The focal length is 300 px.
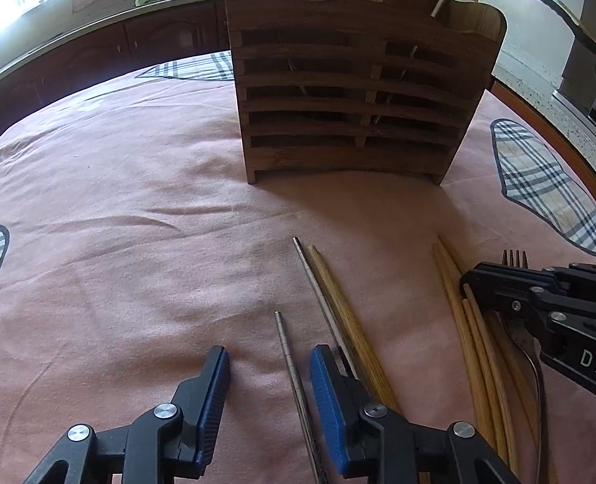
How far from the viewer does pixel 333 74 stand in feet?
0.539

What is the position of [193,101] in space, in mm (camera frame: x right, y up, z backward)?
(-112, 161, -309)

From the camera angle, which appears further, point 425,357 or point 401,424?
point 425,357

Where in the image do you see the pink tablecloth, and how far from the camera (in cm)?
[119, 220], 20.3 cm

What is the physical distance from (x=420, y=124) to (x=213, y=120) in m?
0.188

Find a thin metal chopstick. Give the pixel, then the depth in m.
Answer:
(295,377), 0.138 m

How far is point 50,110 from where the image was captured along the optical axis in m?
0.341

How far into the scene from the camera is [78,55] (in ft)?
2.449

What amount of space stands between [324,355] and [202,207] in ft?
0.463

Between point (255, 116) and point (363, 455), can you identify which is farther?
point (255, 116)

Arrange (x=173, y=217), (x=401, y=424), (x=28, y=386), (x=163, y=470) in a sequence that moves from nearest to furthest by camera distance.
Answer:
(x=163, y=470), (x=401, y=424), (x=28, y=386), (x=173, y=217)

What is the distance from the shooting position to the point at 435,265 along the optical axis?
0.606 ft

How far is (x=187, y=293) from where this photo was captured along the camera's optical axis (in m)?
0.167

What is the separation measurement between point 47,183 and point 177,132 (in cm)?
14.3

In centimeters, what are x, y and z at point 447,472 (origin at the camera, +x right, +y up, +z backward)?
(4.3, -6.0, -5.9)

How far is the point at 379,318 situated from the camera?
0.160 m

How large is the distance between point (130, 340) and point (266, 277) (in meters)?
0.086

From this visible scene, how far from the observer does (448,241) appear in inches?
7.73

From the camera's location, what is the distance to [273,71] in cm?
16.0

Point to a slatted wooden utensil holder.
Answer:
(352, 109)

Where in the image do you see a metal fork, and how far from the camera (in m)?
[514,259], 0.191 m
